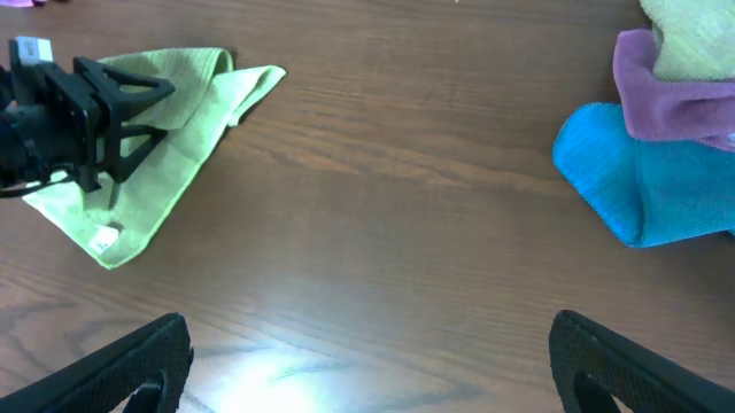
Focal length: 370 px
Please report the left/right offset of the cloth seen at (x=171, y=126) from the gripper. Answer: Left: 8.4 inches.
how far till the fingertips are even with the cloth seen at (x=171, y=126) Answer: 13.0 inches.
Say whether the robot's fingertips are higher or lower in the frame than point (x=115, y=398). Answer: Higher.
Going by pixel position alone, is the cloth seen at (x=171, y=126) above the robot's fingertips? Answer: Yes.
